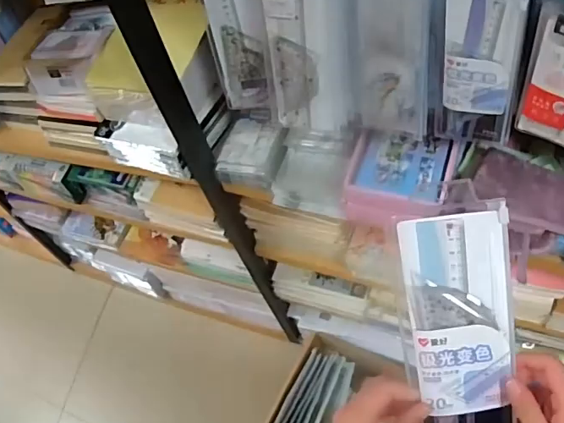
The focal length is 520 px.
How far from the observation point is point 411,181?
0.70m

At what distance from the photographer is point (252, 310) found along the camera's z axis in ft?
4.57

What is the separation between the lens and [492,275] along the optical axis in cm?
35.4

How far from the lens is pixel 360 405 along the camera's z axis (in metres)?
0.38

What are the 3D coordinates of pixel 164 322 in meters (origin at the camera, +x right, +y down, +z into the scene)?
(-0.383, 0.343, 1.621)

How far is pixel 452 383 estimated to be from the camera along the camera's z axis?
1.220ft

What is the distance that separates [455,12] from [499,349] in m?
0.34

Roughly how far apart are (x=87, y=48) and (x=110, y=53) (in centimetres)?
9.2

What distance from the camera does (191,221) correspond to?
1065 mm

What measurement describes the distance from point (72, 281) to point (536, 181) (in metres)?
1.60

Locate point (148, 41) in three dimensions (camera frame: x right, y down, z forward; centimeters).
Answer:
(-17.2, -21.3, 61.8)

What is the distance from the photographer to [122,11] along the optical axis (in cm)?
57.3

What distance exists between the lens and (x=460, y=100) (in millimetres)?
573

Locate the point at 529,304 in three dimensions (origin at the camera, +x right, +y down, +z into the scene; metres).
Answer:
(0.415, 0.152, 0.800)

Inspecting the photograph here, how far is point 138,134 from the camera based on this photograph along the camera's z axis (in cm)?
83.9
